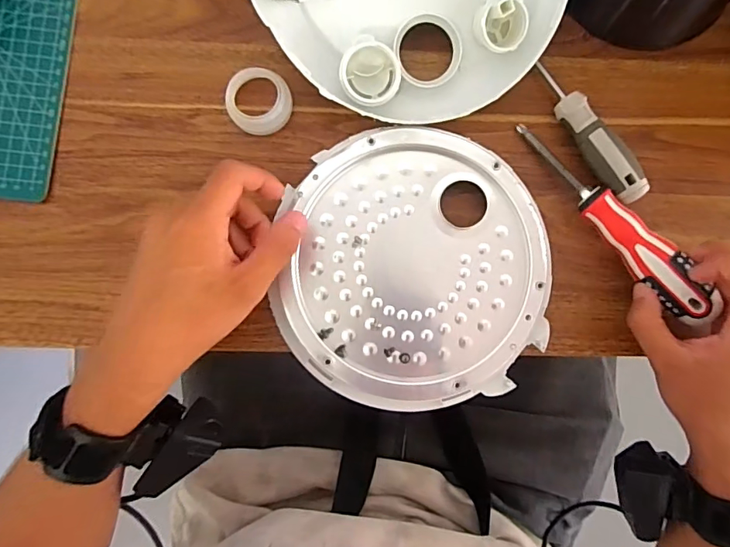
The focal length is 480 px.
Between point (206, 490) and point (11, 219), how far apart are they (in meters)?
0.271

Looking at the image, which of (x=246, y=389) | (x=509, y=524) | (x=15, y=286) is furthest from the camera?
(x=246, y=389)

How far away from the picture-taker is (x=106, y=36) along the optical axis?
36.7 cm

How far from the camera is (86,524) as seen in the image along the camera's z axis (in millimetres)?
322

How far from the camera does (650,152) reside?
1.148 feet

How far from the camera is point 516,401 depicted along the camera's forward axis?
0.479m

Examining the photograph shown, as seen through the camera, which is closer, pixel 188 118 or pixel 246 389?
pixel 188 118

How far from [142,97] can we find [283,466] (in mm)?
330

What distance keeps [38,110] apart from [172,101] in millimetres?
93

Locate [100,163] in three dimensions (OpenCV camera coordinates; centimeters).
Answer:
(-19.0, -8.0, 36.6)

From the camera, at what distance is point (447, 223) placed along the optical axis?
0.336 m

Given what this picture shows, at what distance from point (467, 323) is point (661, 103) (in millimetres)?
224

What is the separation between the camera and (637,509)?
0.332 meters

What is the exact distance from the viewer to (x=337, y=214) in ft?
1.120

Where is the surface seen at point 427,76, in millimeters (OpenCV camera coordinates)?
(47, -145, 351)

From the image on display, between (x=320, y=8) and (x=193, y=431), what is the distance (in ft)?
0.948

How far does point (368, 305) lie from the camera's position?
0.337 m

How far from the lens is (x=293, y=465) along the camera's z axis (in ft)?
1.485

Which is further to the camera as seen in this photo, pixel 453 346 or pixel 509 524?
pixel 509 524

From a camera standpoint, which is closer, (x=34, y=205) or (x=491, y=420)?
(x=34, y=205)

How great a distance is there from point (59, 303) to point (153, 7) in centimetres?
22.5

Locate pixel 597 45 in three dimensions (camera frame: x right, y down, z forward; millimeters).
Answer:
(178, -175, 353)

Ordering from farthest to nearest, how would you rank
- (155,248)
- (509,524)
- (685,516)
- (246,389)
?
(246,389) → (509,524) → (685,516) → (155,248)
